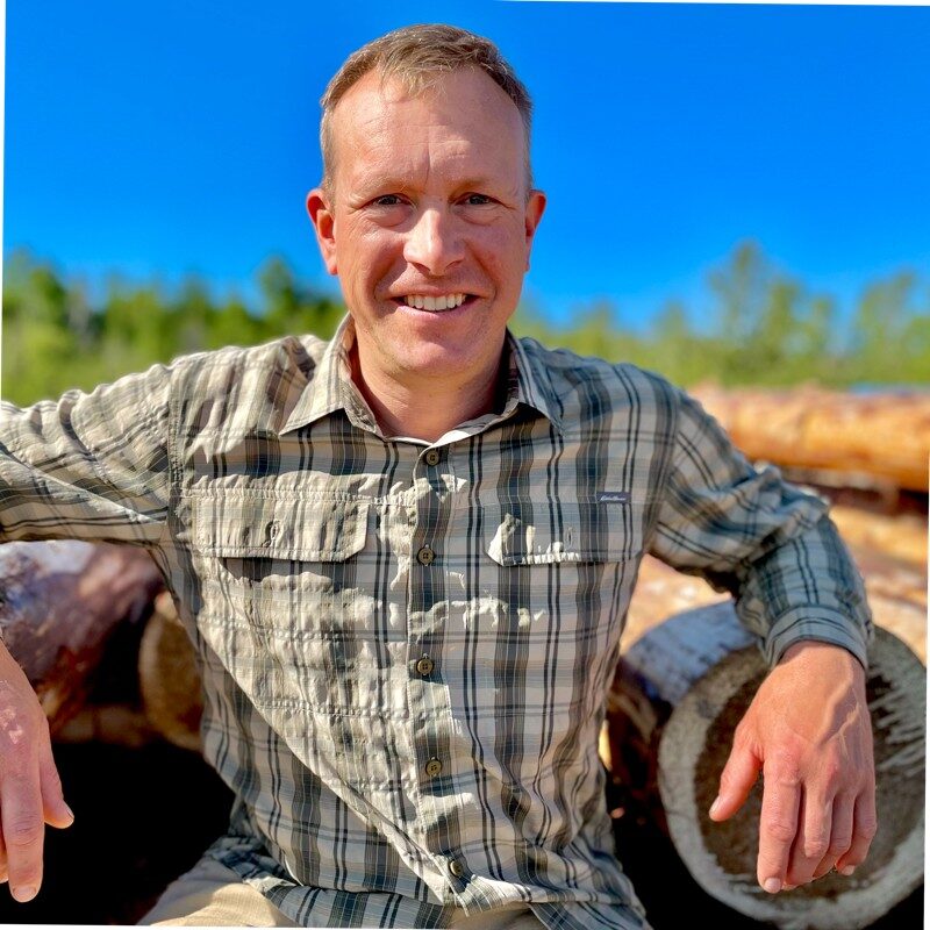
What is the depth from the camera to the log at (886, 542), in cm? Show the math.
Edges: (833, 519), (928, 532)
Physical size across the view ~ 34.4 cm
Size in the image = sqrt((928 - 833)**2 + (532 - 519)**2) = 96 px
Focal length ~ 980 px
Distance = focal length * physical size / size in the image = 980 * 34.4 / 96 = 351.2 cm
